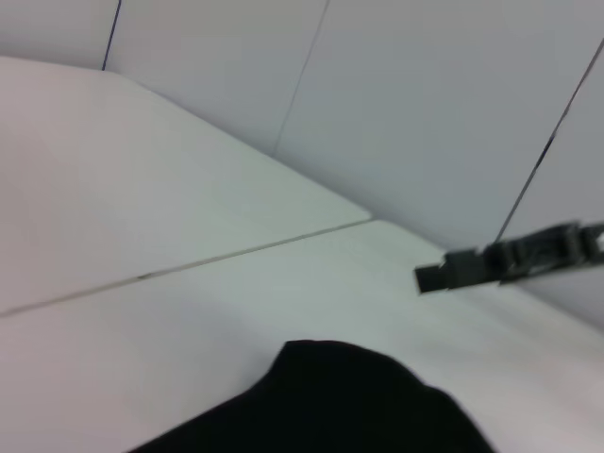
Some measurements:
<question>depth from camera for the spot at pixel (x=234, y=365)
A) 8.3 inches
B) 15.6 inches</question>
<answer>B) 15.6 inches</answer>
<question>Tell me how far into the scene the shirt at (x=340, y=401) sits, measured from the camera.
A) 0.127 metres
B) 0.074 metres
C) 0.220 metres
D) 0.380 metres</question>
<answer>D) 0.380 metres</answer>
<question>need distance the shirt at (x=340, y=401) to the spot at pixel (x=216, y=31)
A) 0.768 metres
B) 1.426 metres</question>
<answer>A) 0.768 metres</answer>
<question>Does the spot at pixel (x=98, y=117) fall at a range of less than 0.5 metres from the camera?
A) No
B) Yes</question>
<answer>A) No</answer>
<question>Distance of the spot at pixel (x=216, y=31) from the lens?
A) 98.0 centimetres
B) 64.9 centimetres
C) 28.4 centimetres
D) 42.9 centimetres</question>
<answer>A) 98.0 centimetres</answer>
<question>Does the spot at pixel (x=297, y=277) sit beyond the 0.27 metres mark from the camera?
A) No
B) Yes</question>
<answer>B) Yes</answer>
